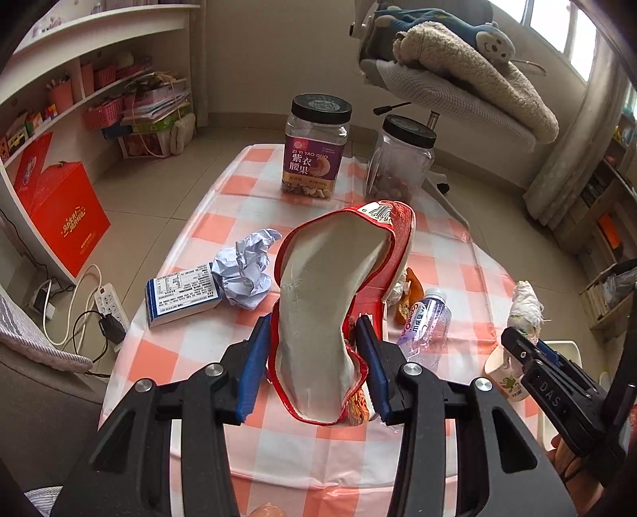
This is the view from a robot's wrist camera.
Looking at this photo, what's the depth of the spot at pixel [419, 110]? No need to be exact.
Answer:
Approximately 98 centimetres.
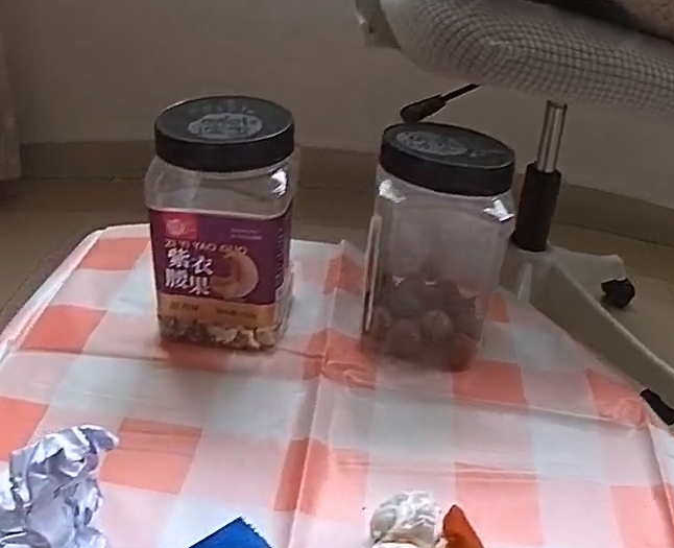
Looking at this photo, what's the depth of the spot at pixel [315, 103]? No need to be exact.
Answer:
Approximately 128 centimetres.
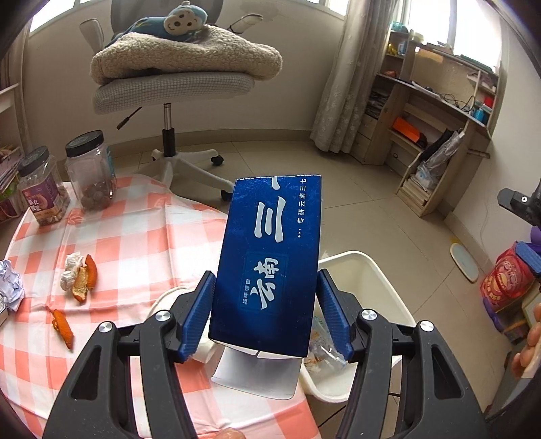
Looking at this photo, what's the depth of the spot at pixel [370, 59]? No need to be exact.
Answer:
Approximately 88 centimetres.
